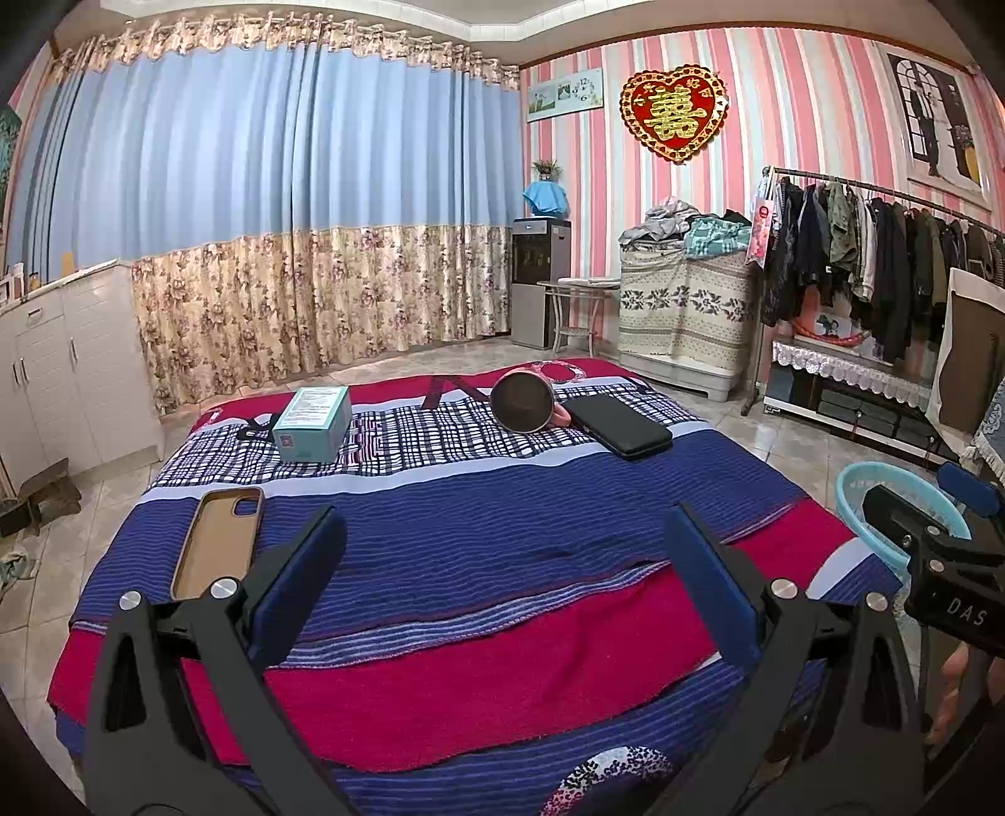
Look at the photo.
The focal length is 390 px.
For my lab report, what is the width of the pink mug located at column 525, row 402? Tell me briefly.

Somewhere near 7.8 cm.

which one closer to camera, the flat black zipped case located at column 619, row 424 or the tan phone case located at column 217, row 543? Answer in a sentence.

The tan phone case is in front.

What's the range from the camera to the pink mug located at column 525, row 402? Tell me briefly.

47.1 cm, roughly.

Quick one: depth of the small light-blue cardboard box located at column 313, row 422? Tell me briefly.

Depth: 38.9 cm.

